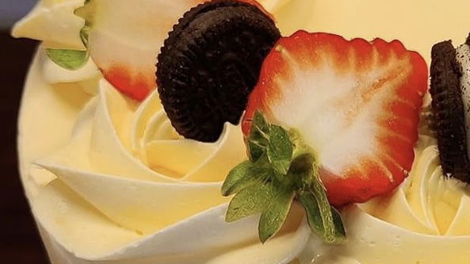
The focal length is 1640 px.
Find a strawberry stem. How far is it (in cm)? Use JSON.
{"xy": [279, 183], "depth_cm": 28.5}
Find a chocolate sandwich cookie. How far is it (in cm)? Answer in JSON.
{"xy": [466, 106], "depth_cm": 29.4}
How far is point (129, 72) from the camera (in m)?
0.326
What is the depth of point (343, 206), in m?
0.298
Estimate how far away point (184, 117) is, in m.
0.306
